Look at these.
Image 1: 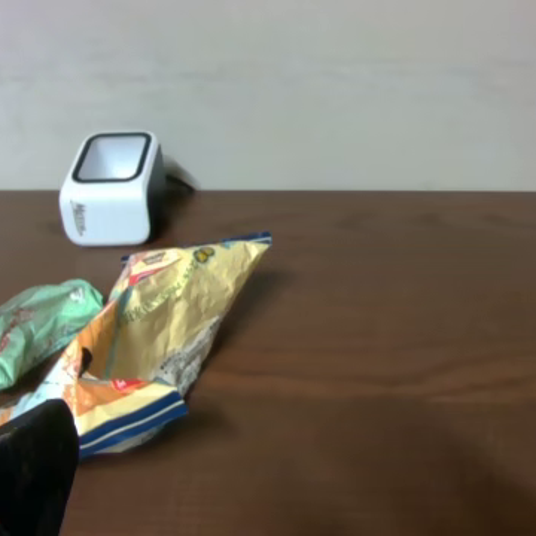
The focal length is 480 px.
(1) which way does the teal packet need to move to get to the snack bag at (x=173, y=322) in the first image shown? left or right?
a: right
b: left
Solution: a: right
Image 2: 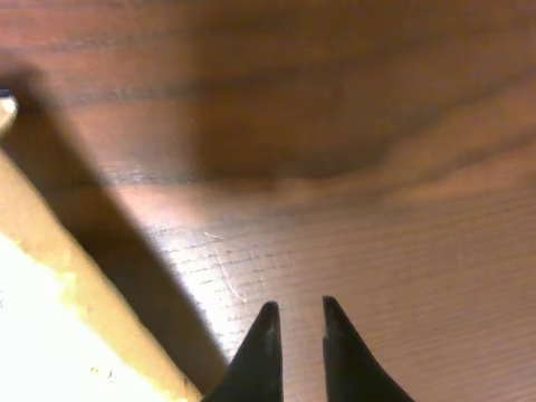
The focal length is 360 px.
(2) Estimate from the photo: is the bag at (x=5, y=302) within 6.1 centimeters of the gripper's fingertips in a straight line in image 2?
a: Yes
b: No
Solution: b: No
